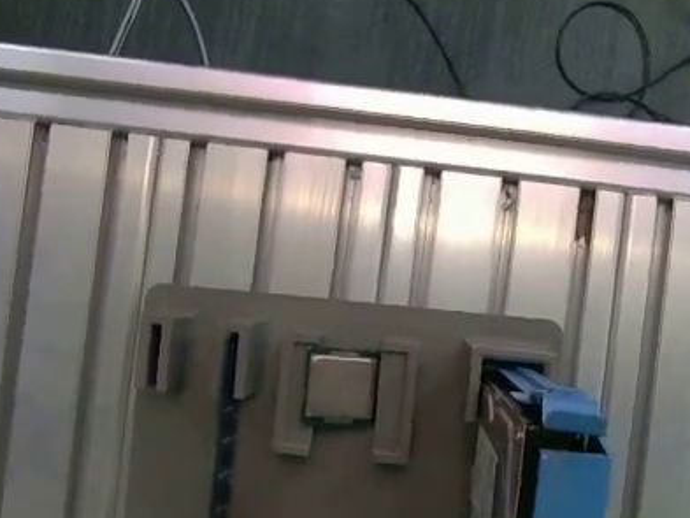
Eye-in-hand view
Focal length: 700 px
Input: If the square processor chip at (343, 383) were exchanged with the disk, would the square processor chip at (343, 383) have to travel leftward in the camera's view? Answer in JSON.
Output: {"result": "no"}
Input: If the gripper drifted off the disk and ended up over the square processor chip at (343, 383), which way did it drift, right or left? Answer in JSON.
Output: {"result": "left"}
